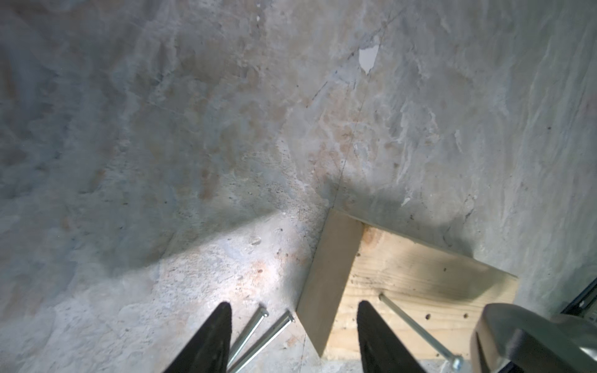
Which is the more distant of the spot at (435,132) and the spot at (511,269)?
My answer is the spot at (511,269).
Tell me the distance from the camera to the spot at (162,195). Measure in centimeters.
Roughly 11 centimeters from the viewpoint.
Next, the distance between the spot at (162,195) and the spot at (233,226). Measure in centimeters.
It's about 4 centimeters.
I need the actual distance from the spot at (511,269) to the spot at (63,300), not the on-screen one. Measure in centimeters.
Just about 44 centimeters.
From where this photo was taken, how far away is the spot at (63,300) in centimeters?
10 centimeters, roughly.
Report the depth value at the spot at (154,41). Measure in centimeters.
It's 10 centimeters away.
